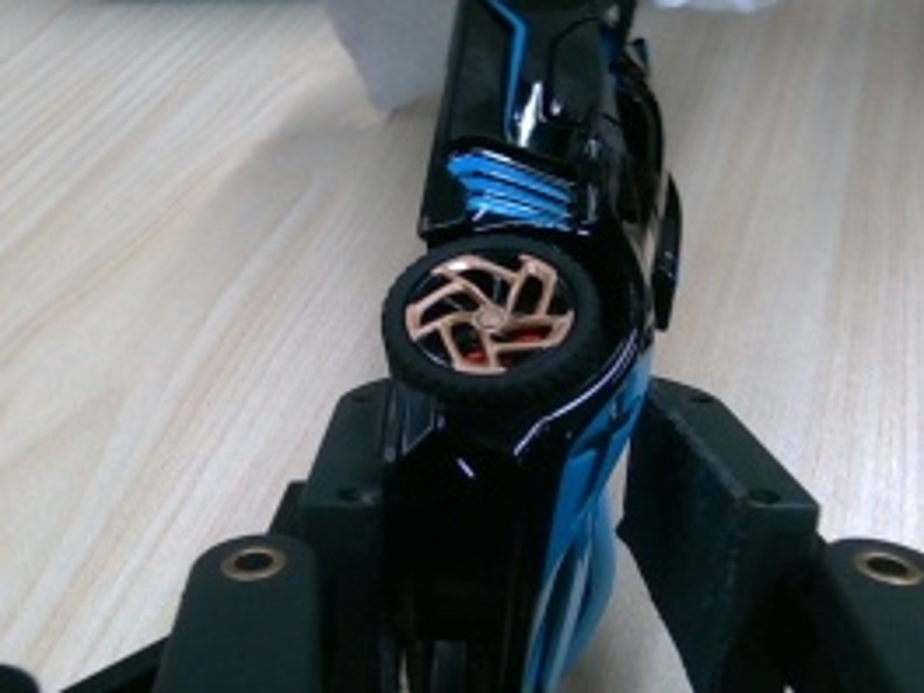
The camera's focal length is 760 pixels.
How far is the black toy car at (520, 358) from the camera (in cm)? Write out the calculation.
Real span ~ 2.8 cm
Endpoints: (383, 329), (647, 386)
Span in the image = sqrt((647 - 383)**2 + (386 - 329)**2) = 270 px
Distance = focal length * real span / span in the image = 760 * 2.8 / 270 = 7.9 cm
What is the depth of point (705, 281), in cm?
16.3
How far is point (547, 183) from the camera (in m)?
0.088
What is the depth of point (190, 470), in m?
0.145
